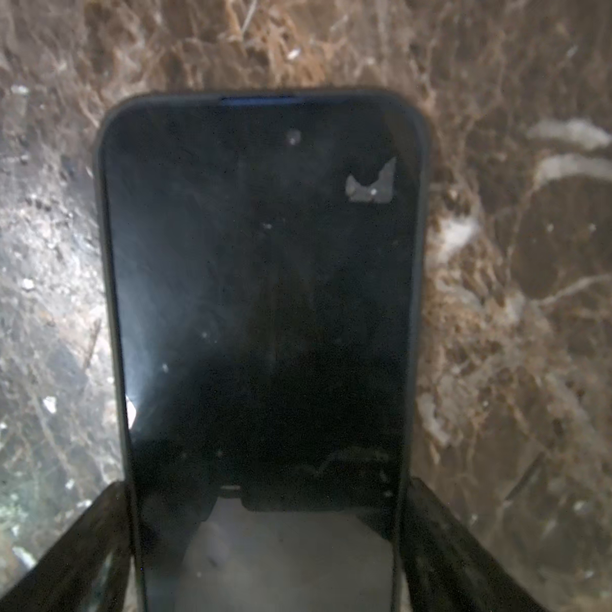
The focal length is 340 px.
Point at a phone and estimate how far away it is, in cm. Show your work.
Location: (261, 198)
Edge pixels: (113, 351), (416, 351)
Span in the image = 416 - 113 = 303 px
Actual span ≈ 8.1 cm
Distance from the camera = focal length · actual span / span in the image = 340 · 8.1 / 303 = 9.1 cm
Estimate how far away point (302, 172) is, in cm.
8.4
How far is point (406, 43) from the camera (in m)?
0.082
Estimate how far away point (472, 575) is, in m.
0.061
